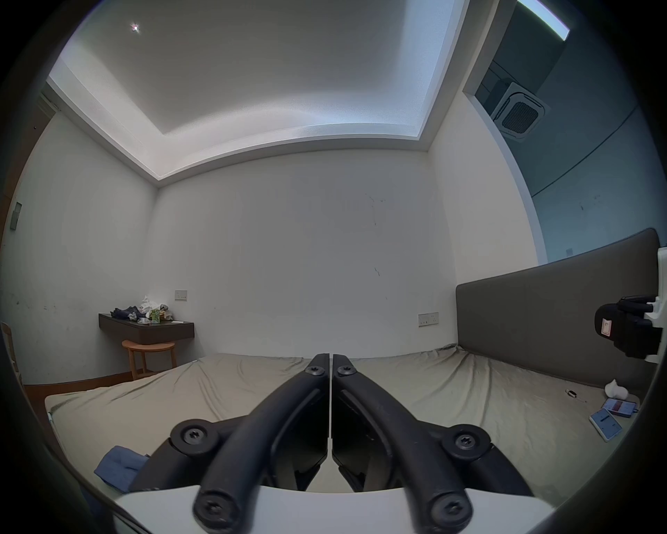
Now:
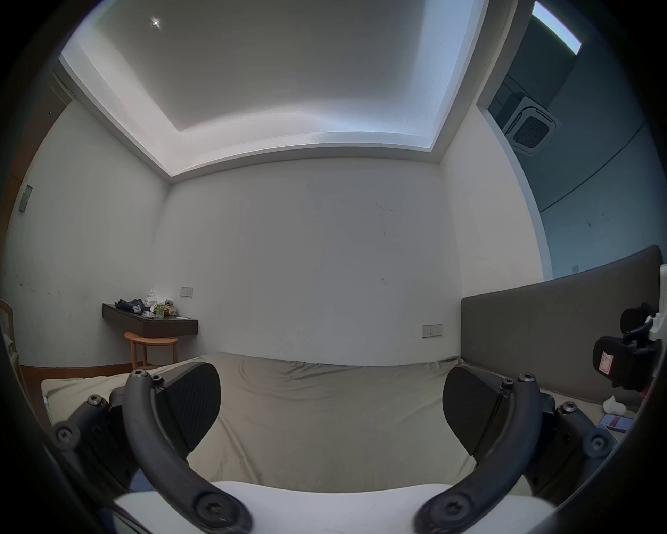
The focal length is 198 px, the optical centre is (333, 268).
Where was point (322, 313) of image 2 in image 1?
[317, 307]
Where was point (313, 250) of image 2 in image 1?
[304, 244]
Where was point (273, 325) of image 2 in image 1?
[269, 323]
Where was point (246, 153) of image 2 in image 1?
[232, 151]
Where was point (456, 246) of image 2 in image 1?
[448, 234]
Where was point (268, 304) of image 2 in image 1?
[262, 302]
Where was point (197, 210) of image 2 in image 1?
[186, 212]
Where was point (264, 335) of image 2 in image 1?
[260, 333]
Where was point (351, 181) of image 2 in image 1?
[339, 173]
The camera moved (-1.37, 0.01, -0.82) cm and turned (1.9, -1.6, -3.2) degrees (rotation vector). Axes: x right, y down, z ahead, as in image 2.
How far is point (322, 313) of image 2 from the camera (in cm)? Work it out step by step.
Match in image 1: (317, 307)
Lens distortion: small
Without the rotation = (317, 307) rotated by (-1.9, 1.6, 3.2) degrees = (320, 313)
Disparity in x = 320 − 322 = -2 px, too small to triangulate
Depth ≈ 146.8 cm
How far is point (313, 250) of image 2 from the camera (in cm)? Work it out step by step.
Match in image 1: (304, 244)
Lens distortion: small
Without the rotation = (304, 244) rotated by (-1.9, 1.6, 3.2) degrees = (311, 249)
Disparity in x = 311 − 313 = -2 px, too small to triangulate
Depth ≈ 158.1 cm
